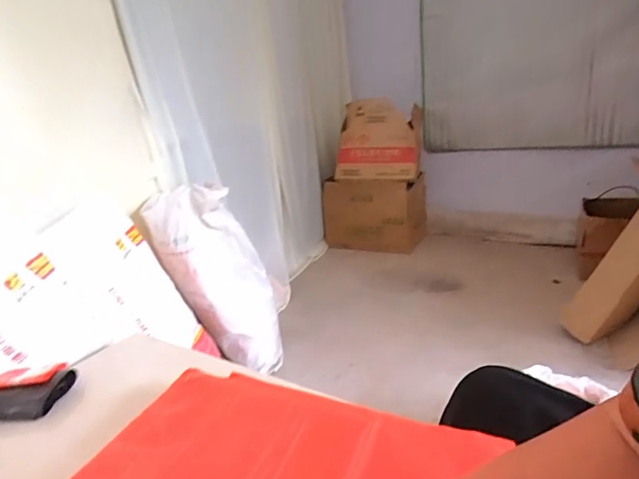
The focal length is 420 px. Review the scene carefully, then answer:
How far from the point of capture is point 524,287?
2083 mm

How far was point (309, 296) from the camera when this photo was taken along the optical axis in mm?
2064

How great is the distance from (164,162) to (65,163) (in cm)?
32.3

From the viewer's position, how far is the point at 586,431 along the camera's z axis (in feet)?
1.21

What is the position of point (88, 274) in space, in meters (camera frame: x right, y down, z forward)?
(-0.557, 0.086, 1.021)

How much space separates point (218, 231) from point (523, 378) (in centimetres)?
100.1

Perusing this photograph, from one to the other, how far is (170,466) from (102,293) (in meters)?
0.68

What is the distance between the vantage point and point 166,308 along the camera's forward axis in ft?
3.95

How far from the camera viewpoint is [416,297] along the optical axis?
84.73 inches

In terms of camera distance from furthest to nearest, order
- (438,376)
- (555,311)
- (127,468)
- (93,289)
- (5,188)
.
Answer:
(555,311), (438,376), (5,188), (93,289), (127,468)

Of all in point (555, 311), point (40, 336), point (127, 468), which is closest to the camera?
point (127, 468)

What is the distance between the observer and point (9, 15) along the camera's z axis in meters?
1.07

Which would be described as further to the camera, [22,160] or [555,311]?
[555,311]

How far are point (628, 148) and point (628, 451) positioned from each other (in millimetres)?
2420

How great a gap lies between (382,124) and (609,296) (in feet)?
4.34

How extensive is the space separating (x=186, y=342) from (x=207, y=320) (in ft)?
0.69

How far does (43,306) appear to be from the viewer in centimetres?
90.5

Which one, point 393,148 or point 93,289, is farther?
point 393,148

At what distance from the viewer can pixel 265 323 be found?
4.937 ft

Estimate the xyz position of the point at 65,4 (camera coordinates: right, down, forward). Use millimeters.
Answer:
(-695, -643, 1169)

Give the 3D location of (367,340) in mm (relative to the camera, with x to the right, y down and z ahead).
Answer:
(213, 448, 1873)

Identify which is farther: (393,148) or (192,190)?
(393,148)

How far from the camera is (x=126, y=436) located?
1.904 ft
